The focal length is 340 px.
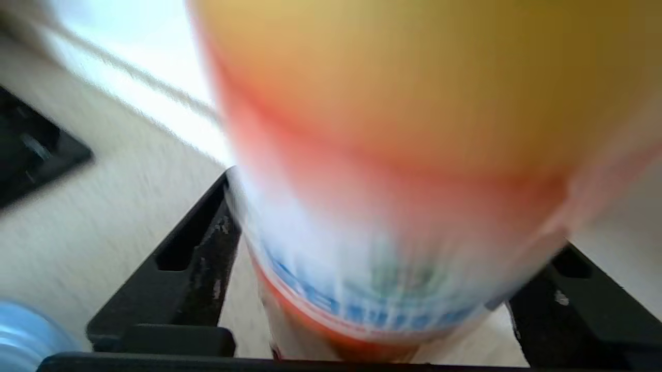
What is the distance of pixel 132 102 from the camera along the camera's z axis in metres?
0.327

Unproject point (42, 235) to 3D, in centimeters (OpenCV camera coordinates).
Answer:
(-20.2, 3.2, 23.2)

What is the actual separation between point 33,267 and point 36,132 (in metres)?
0.150

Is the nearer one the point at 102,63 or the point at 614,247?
the point at 614,247

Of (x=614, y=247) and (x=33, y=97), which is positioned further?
(x=33, y=97)

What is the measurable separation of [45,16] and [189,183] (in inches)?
9.85

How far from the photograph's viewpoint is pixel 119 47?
30.4 cm

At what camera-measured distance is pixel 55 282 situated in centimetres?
21.0

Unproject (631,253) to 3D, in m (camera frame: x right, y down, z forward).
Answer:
(0.145, 0.031, 0.161)

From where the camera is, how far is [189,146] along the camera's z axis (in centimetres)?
30.1

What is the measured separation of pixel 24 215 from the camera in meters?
0.241

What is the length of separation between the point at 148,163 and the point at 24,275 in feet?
0.371

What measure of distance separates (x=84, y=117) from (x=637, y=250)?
1.393 ft

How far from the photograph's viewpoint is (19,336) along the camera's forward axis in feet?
0.540

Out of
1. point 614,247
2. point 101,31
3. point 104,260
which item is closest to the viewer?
point 614,247

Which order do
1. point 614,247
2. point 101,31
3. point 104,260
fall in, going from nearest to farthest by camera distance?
1. point 614,247
2. point 104,260
3. point 101,31

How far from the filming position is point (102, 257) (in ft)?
0.734

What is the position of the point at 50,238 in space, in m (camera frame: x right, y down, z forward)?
(-0.194, 0.034, 0.230)

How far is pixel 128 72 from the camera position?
31.8 centimetres

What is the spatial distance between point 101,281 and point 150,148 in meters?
0.128

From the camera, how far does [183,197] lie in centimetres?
26.2
